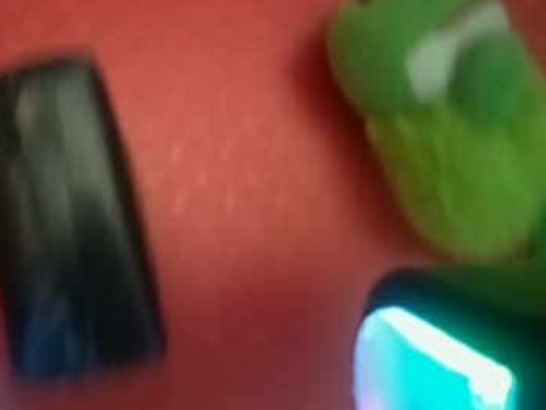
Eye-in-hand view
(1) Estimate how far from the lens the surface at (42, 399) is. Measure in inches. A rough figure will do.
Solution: approx. 4 inches
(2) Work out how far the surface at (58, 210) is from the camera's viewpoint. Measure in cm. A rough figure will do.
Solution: approx. 9 centimeters
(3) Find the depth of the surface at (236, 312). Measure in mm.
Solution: approx. 117 millimeters
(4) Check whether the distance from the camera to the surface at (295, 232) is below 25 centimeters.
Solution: yes
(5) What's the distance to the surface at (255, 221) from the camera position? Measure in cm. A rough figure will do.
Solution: approx. 12 centimeters
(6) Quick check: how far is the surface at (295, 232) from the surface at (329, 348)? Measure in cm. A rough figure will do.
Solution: approx. 3 centimeters
